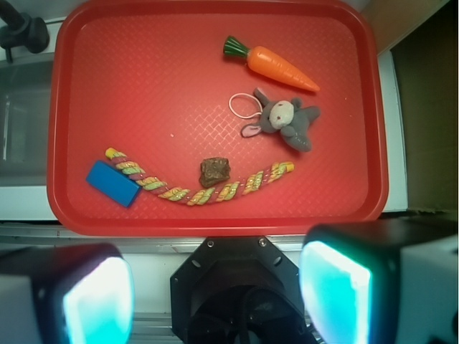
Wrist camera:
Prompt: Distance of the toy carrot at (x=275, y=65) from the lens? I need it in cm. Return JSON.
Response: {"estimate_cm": 27}

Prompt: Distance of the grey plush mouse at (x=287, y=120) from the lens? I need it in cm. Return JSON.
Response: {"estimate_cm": 26}

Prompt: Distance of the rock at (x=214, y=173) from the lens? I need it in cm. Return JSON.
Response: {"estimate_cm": 27}

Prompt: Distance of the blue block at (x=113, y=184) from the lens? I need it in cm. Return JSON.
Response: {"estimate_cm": 27}

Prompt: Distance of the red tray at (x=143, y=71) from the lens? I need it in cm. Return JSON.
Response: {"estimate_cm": 29}

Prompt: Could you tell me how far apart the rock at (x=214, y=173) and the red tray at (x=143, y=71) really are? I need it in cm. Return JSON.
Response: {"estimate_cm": 16}

